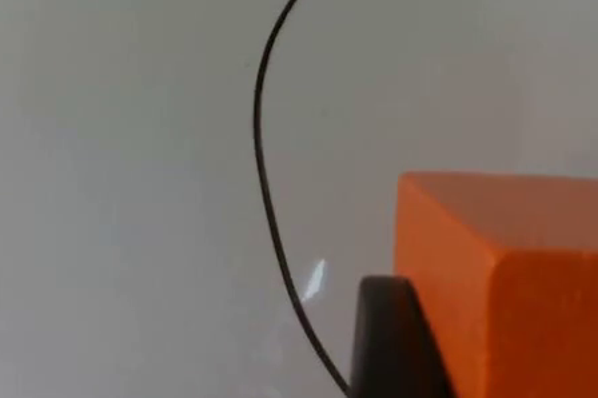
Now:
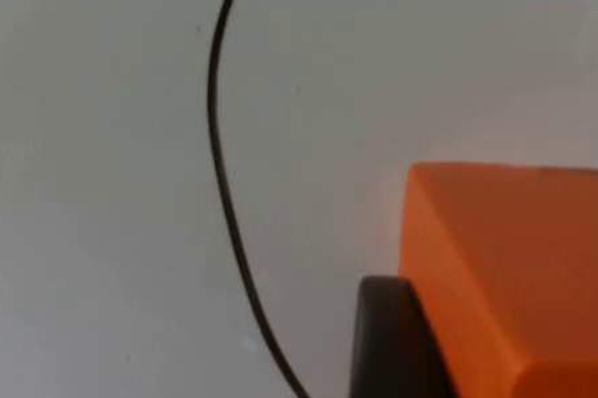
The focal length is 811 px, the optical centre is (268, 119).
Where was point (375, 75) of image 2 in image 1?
[372, 111]
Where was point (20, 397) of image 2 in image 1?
[108, 353]
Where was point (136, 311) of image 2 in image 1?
[197, 286]
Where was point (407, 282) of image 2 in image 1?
on the gripper
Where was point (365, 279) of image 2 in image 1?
on the gripper
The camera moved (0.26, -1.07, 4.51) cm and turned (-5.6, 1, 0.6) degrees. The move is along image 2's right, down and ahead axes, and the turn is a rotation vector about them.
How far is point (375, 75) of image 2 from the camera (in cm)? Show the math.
Match in image 1: (372, 111)
Lens distortion: small
Corrected for the turn = (372, 111) rotated by (5.6, -1, -0.6) degrees = (358, 30)
Shift in y = 30 - 75 = -45 px
Pixels from centre = 30 - 119 = -89 px
Depth = (focal length * move down - pixels from centre * move ahead) / shift = (811 * (-1.07) - (-89) * 4.51) / (-45) = (-867.77 - (-401.39)) / (-45) = -466.38 / (-45) = 10.4 cm
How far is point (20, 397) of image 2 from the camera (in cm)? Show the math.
Match in image 1: (108, 353)
Lens distortion: small
Corrected for the turn = (108, 353) rotated by (5.6, -1, -0.6) degrees = (99, 272)
Shift in y = 272 - 397 = -125 px
Pixels from centre = 272 - 119 = 153 px
Depth = (focal length * move down - pixels from centre * move ahead) / shift = (811 * (-1.07) - 153 * 4.51) / (-125) = (-867.77 - 690.03) / (-125) = -1557.8 / (-125) = 12.5 cm
